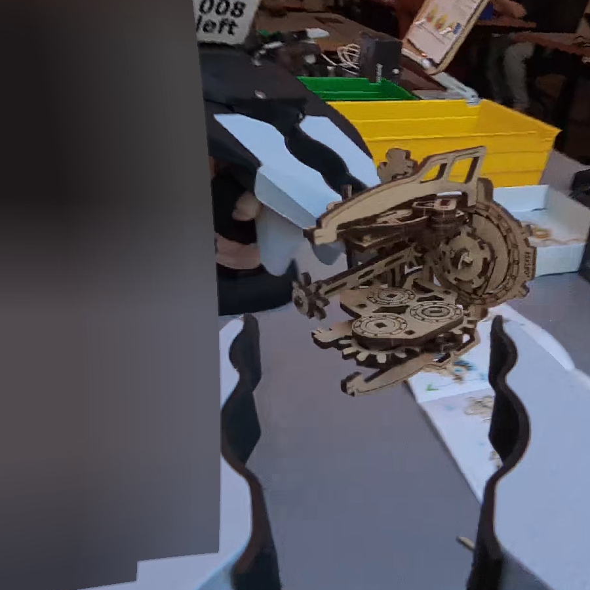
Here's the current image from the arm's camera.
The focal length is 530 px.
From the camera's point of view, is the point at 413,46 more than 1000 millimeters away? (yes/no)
yes
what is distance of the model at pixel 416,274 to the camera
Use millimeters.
Around 184 millimeters.
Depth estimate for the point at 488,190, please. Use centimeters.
I'd say 18.2 centimeters.
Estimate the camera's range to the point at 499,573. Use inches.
2.5 inches.
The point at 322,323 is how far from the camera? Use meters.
The camera is 0.480 meters from the point at 322,323.
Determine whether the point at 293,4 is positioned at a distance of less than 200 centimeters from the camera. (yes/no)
no
